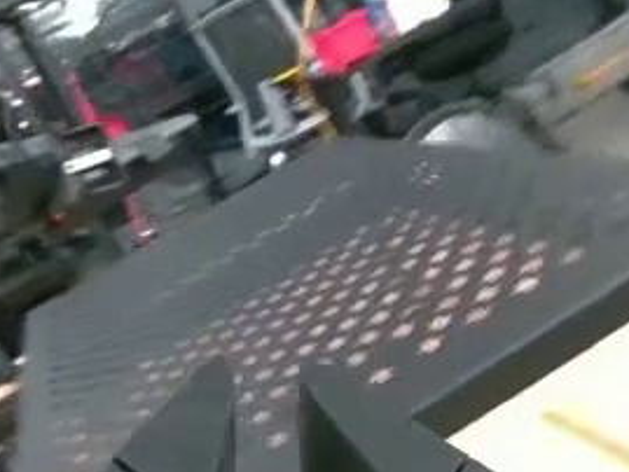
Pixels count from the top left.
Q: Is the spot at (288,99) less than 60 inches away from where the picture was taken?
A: No.
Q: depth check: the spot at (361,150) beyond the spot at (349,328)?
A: Yes.
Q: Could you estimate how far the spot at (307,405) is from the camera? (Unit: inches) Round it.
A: Roughly 4 inches.
